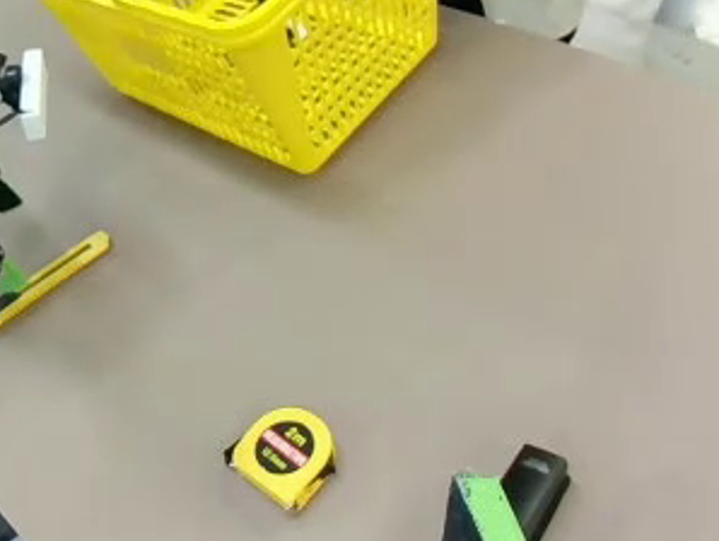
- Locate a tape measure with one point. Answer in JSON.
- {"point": [285, 457]}
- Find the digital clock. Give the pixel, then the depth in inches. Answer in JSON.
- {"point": null, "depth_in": null}
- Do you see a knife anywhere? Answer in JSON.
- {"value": true}
